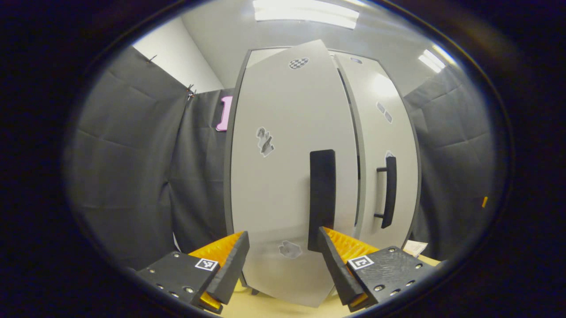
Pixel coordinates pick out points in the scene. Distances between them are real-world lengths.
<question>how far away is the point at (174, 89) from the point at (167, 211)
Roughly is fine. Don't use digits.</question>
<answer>One hundred twelve centimetres</answer>
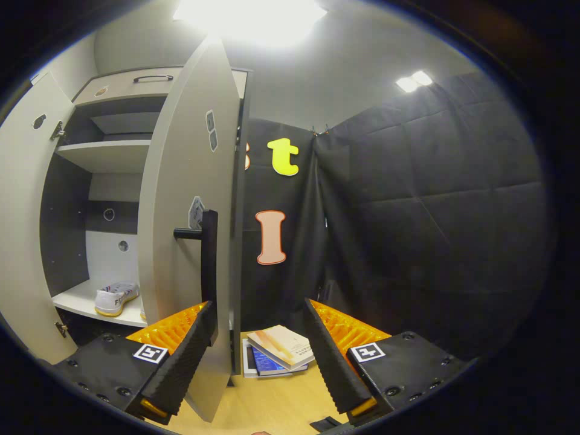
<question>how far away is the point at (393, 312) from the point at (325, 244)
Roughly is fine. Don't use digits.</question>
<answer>Fifty-eight centimetres</answer>
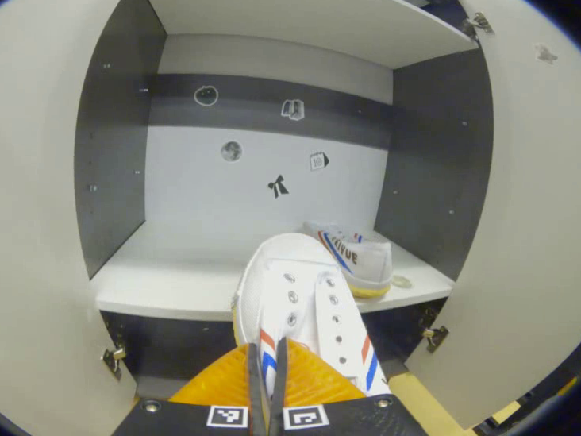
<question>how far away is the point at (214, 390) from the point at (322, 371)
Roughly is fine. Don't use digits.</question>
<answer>Five centimetres</answer>
